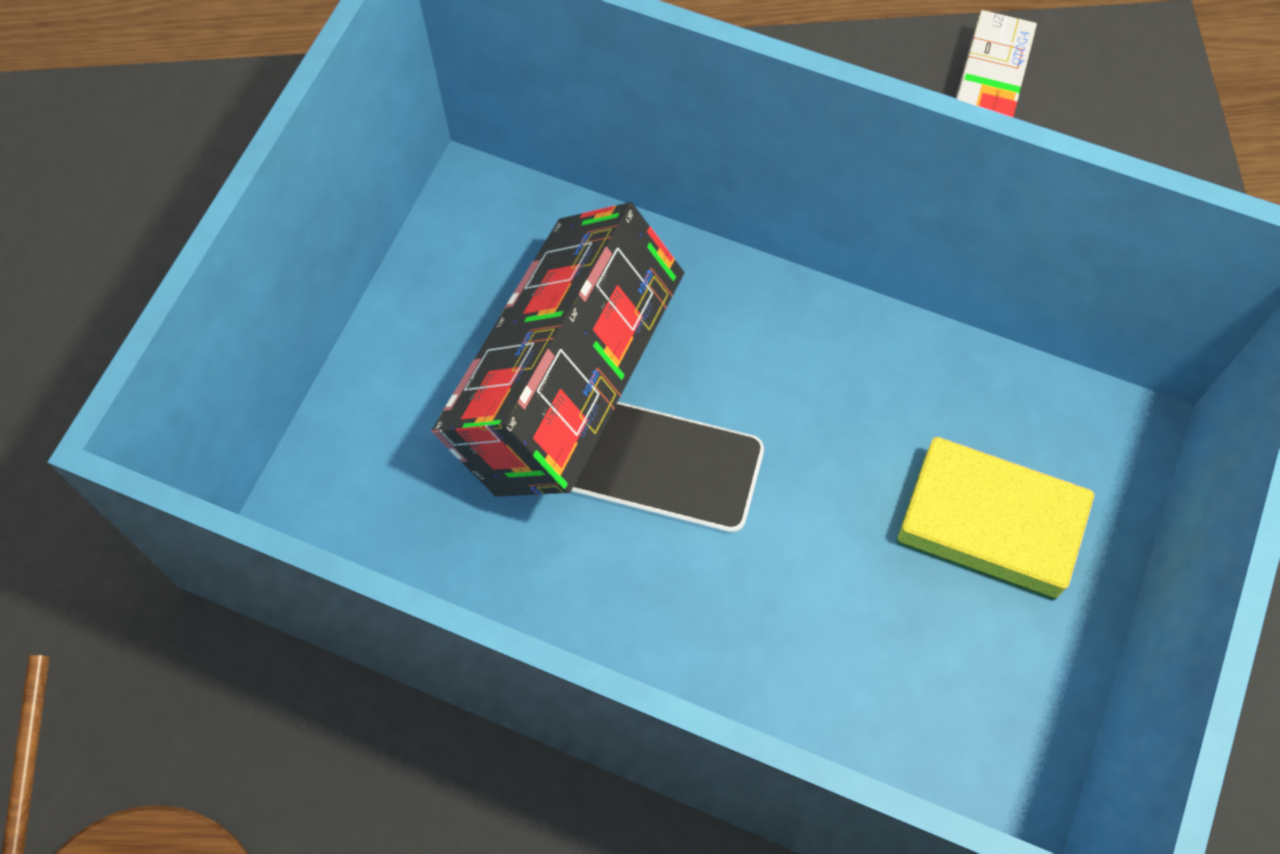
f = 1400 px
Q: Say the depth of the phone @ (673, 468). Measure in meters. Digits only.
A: 0.951
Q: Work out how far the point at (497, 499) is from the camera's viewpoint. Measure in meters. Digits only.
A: 0.952
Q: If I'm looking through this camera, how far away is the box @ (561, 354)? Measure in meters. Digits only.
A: 0.875
